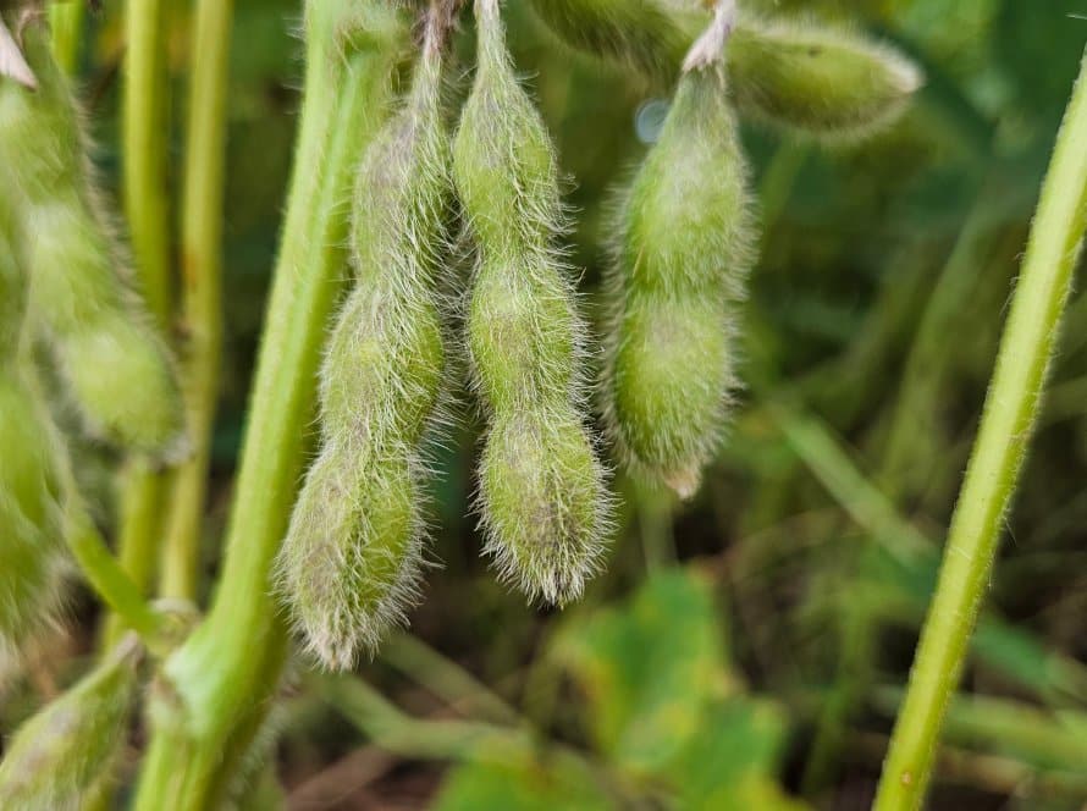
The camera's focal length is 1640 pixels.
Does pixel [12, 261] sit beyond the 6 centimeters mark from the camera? Yes.
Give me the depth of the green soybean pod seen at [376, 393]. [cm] The range from the camera to the green soybean pod seen at [376, 393] is 12.9 centimeters.
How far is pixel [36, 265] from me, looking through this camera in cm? From the viewpoint of this photo, pixel [36, 265] is 14.2 centimeters away.
